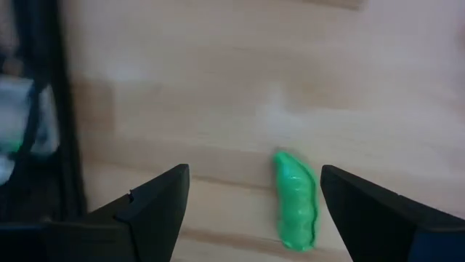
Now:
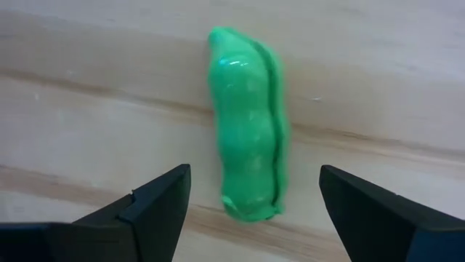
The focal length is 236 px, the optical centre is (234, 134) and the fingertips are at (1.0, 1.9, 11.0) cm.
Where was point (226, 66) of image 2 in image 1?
[288, 179]
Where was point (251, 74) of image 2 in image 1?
[301, 182]
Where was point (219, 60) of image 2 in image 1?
[284, 175]
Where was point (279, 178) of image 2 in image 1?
[314, 230]
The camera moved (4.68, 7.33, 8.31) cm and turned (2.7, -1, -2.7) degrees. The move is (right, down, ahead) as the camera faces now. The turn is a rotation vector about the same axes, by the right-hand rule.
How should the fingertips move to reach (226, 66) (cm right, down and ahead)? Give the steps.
Match in image 1: (288, 179)
Lens distortion: small
Without the rotation = (288, 179) rotated by (-2.7, 1, 2.7) degrees = (290, 193)
Disparity in y = 193 - 66 = 127 px
Pixels from centre = 193 - 134 = 59 px
Depth = (focal length * move down - pixels from centre * move ahead) / disparity = (236 * 7.33 - 59 * 8.31) / 127 = (1729.88 - 490.29) / 127 = 1239.59 / 127 = 9.8 cm
Right of the camera = (x - centre x) * depth / focal length = (226 - 234) * 9.8 / 236 = -0.3 cm
Down from the camera = (y - centre y) * depth / focal length = (66 - 134) * 9.8 / 236 = -2.8 cm
Offset = (right, down, depth) - fingertips = (-0.3, -2.8, 9.8) - (1.0, 1.9, 11.0) = (-1.3, -4.7, -1.2) cm
Between the fingers? no
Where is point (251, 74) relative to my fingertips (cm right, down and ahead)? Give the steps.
Match in image 1: (301, 182)
Lens distortion: small
Without the rotation = (301, 182) rotated by (-2.7, 1, 2.7) degrees = (304, 197)
Disparity in y = 197 - 74 = 123 px
Pixels from centre = 197 - 134 = 63 px
Depth = (focal length * move down - pixels from centre * move ahead) / disparity = (236 * 7.33 - 63 * 8.31) / 123 = (1729.88 - 523.53) / 123 = 1206.35 / 123 = 9.8 cm
Right of the camera = (x - centre x) * depth / focal length = (251 - 234) * 9.8 / 236 = 0.7 cm
Down from the camera = (y - centre y) * depth / focal length = (74 - 134) * 9.8 / 236 = -2.5 cm
Offset = (right, down, depth) - fingertips = (0.7, -2.5, 9.8) - (1.0, 1.9, 11.0) = (-0.3, -4.4, -1.2) cm
Between the fingers? no
